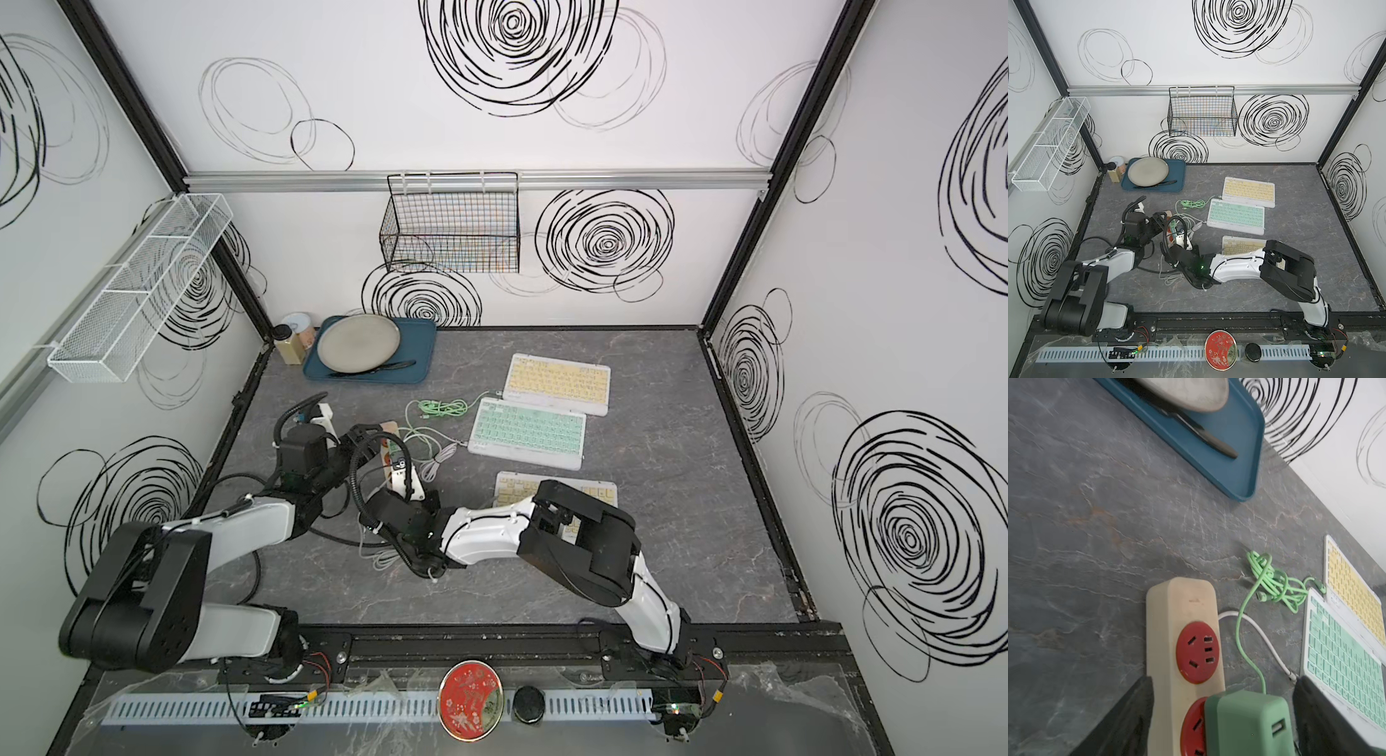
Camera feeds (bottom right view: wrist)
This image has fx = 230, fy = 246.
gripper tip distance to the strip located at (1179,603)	2.7 in
